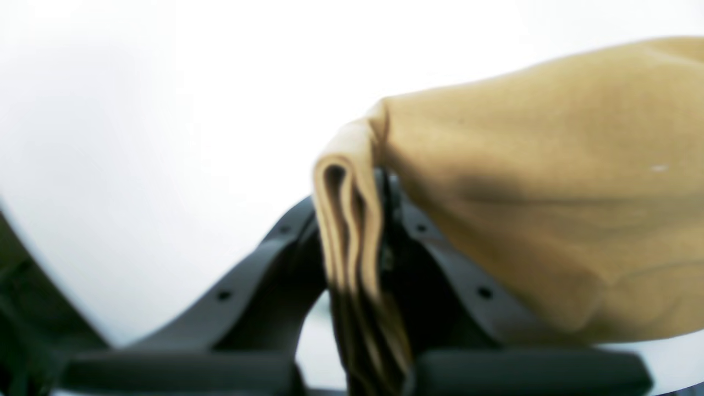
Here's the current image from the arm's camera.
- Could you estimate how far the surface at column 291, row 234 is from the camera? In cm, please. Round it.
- 8 centimeters
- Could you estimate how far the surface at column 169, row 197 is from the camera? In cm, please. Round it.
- 18 centimeters
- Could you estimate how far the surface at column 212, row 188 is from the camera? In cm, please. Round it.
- 17 centimeters
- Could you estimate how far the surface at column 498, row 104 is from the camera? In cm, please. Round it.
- 10 centimeters
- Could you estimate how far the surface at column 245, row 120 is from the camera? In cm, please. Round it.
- 14 centimeters
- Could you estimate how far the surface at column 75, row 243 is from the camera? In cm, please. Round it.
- 24 centimeters
